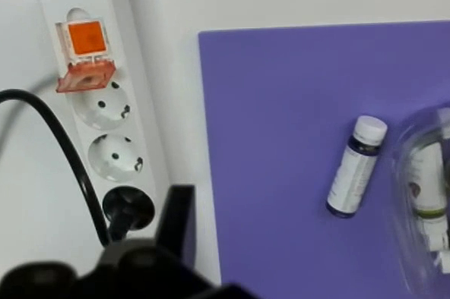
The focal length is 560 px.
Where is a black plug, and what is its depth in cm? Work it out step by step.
Position in the image: (128, 206)
Edges: (122, 186), (133, 229)
Apparent size = √((133 - 122)² + (229 - 186)²) = 44 px
Actual size ≈ 3.5 cm
Distance from the camera = focal length · actual size / apparent size = 560 · 3.5 / 44 = 44.5 cm
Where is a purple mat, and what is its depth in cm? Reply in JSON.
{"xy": [279, 96], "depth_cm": 42.2}
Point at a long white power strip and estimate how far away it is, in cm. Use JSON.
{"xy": [136, 67], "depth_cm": 39.9}
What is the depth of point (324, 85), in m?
0.415
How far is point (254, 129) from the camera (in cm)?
43.6
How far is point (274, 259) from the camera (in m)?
0.490
